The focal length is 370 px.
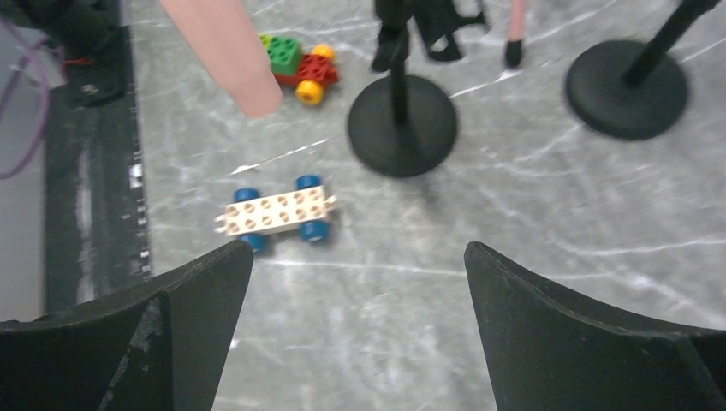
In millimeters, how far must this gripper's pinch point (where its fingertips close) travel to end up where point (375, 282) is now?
202

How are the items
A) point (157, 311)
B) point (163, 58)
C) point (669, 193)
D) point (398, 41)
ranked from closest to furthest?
point (157, 311) < point (398, 41) < point (669, 193) < point (163, 58)

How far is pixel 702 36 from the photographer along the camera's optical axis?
0.38 metres

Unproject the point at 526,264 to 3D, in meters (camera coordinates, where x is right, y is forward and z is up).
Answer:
(0.139, 0.330, -0.054)

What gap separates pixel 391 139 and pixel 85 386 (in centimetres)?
32.8

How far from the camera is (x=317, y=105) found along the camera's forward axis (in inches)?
16.34

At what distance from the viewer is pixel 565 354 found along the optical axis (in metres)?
0.07

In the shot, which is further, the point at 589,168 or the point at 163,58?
the point at 163,58

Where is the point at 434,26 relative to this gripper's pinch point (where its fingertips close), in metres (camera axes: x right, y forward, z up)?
(0.045, 0.073, 0.126)

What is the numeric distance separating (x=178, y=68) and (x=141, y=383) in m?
0.48

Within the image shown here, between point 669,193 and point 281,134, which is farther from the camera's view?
point 281,134

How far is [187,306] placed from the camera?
9.9cm

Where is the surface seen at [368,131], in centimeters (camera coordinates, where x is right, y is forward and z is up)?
(-0.1, 37.7, 7.3)

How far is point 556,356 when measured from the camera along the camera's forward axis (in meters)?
0.08

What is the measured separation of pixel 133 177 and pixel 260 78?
315mm

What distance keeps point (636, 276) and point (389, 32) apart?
285 millimetres

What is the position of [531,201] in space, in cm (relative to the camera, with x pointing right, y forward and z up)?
(15.1, 34.7, 0.2)

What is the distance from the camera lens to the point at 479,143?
37.3 cm

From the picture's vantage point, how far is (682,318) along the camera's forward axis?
29.9 centimetres

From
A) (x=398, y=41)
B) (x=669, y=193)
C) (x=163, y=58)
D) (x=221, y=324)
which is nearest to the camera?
(x=221, y=324)

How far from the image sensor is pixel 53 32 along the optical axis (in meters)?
0.43

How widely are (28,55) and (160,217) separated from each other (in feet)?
1.12

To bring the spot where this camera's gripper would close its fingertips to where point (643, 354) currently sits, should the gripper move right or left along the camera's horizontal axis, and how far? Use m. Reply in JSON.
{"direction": "right", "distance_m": 0.044}

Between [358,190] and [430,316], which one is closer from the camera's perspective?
[430,316]

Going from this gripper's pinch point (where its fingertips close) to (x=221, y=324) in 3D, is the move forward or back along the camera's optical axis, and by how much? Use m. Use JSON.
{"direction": "back", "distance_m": 0.028}

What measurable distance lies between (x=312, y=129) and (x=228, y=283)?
0.985 ft

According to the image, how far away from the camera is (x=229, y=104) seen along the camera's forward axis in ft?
1.42
